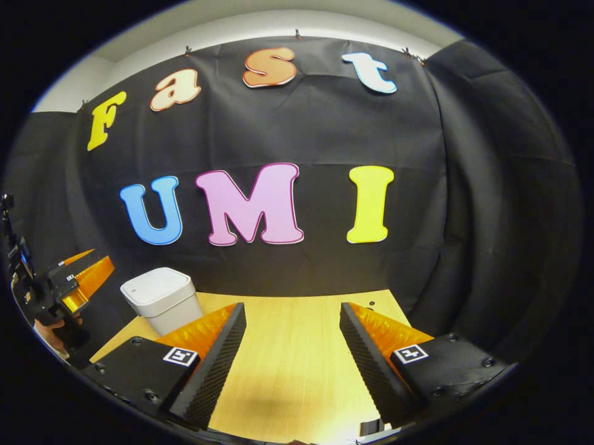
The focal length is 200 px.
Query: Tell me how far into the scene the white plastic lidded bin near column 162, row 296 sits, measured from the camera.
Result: Its depth is about 38.1 cm.
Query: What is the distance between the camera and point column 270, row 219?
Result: Roughly 68.0 cm from the viewpoint.
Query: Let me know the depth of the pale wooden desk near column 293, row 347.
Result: It's about 50.4 cm away.
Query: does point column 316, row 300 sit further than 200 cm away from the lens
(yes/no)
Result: no
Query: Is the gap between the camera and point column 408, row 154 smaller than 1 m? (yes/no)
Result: yes
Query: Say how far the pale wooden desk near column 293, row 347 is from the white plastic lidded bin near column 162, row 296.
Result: The distance is about 42.0 cm.
